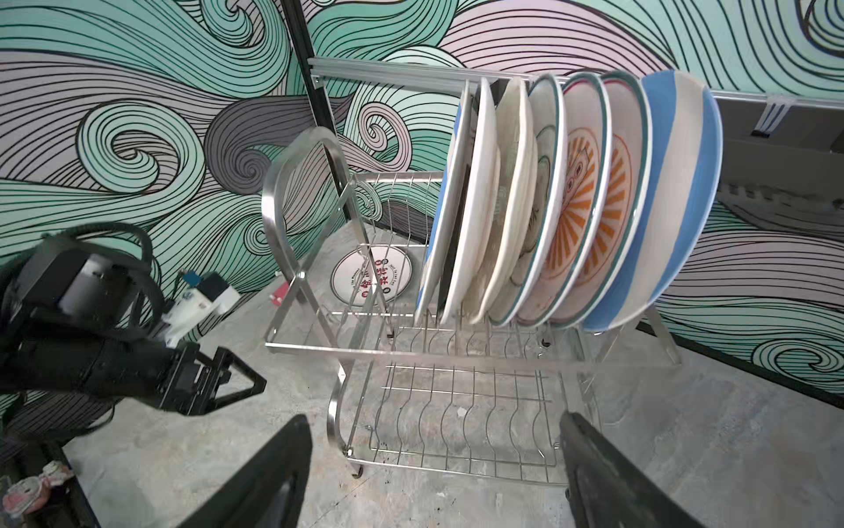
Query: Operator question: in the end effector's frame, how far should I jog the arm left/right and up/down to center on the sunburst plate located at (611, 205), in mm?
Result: right: 112 mm; up: 33 mm
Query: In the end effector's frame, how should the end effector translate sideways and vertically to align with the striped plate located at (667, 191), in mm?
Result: right: 147 mm; up: 40 mm
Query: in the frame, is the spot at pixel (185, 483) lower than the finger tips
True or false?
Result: true
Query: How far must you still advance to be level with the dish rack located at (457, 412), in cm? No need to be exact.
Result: approximately 28 cm
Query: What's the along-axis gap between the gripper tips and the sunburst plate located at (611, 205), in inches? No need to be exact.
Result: approximately 5 in
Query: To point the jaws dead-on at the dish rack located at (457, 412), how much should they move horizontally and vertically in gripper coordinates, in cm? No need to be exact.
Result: right: 4 cm; down: 35 cm
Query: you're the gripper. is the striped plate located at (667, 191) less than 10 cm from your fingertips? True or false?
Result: false
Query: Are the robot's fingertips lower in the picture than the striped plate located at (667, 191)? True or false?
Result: true
